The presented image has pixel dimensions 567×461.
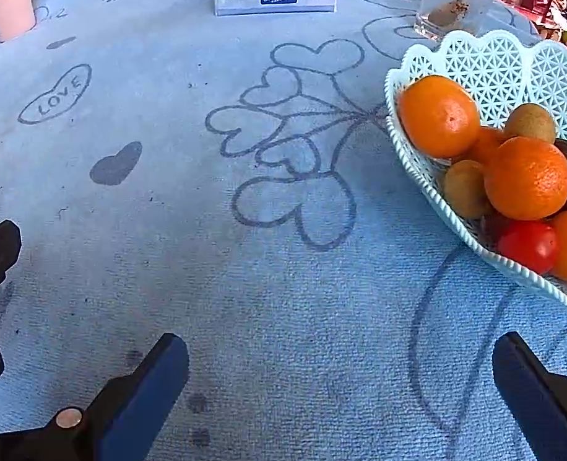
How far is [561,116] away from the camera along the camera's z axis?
8.18 inches

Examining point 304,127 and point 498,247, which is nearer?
point 498,247

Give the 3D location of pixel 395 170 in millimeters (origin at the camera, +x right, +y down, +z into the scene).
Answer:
(60, -33, 200)

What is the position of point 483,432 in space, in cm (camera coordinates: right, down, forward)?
(7.2, 7.6, 11.3)

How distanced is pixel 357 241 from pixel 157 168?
0.384ft

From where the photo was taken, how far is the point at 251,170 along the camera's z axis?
0.20 m

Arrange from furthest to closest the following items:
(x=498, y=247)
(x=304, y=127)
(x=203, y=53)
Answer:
(x=203, y=53) > (x=304, y=127) > (x=498, y=247)

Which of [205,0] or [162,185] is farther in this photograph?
[205,0]

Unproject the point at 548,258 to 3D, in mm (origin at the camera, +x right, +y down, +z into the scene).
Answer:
(107, 11, 128)

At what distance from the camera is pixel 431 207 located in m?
0.18

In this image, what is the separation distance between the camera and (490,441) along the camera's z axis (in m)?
0.11

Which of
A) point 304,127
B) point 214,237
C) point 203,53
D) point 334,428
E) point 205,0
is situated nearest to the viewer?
point 334,428

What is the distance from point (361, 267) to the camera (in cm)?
16.2

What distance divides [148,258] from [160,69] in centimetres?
18.1

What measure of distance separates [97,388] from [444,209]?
0.480 feet

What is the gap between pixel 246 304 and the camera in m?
0.15

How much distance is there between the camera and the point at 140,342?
0.466 feet

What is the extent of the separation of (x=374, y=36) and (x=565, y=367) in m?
0.30

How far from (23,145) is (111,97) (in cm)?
7.7

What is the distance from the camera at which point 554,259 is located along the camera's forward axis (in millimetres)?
129

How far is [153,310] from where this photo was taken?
0.15m

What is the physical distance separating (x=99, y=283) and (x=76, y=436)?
0.345 ft
